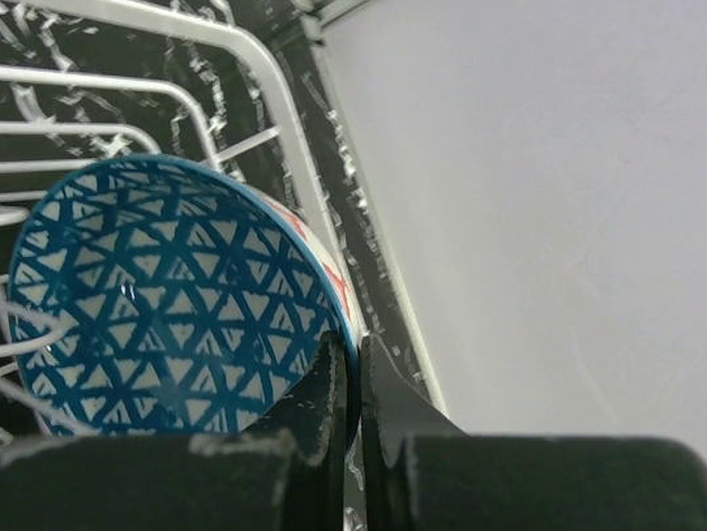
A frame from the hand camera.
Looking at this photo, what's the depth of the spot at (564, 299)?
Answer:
around 51.1 centimeters
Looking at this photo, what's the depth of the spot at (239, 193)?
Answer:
around 15.0 centimeters
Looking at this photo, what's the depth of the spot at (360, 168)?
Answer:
around 55.5 centimeters
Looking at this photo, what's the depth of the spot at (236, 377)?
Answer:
around 18.3 centimeters
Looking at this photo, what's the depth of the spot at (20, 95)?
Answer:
around 23.2 centimeters
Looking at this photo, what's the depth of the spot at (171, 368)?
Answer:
around 18.9 centimeters
